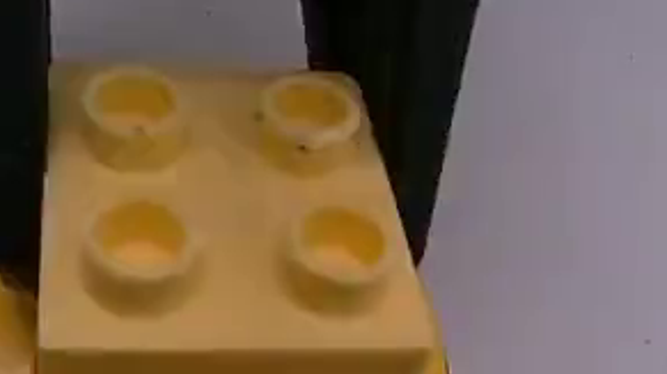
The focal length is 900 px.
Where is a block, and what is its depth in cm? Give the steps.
Position in the image: (237, 315)
Edges: (42, 267), (411, 267)
Size in the image = 411 - 42 = 369 px
Real size ≈ 3.2 cm
Distance = focal length × real size / size in the image = 900 × 3.2 / 369 = 7.8 cm
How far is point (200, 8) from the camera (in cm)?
20.0
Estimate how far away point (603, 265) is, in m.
0.153
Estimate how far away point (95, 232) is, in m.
0.075
